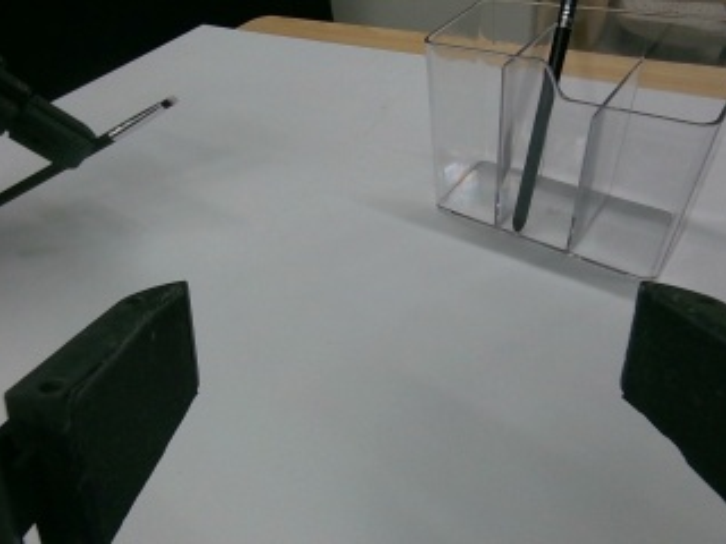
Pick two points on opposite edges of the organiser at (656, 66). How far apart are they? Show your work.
True size: about 12.7 cm
Edge pixels: (431, 126), (714, 150)
Size in the image = sqrt((714 - 431)^2 + (150 - 126)^2) = 284 px
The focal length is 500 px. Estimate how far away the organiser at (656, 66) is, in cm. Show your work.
Distance from the camera = focal length * true size / size in the image = 500 * 12.7 / 284 = 22.4 cm
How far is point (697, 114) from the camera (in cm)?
22.8
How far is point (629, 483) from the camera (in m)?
0.176
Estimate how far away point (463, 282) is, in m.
0.256
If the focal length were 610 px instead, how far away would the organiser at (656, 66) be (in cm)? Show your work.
Distance from the camera = focal length * true size / size in the image = 610 * 12.7 / 284 = 27.3 cm
